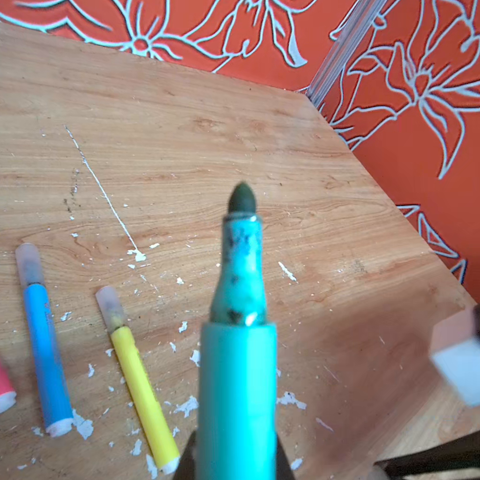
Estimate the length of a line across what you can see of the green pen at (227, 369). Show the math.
Physical size ≈ 1.4 cm
Edges: (200, 369), (275, 371)
Size in the image = sqrt((275 - 200)^2 + (371 - 369)^2) = 75 px
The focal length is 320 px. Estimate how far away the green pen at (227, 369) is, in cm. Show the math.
Depth = focal length * physical size / size in the image = 320 * 1.4 / 75 = 6.0 cm
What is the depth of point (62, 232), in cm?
27.7
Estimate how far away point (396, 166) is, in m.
0.696
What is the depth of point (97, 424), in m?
0.210
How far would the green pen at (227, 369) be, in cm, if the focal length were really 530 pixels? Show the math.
Depth = focal length * physical size / size in the image = 530 * 1.4 / 75 = 9.9 cm
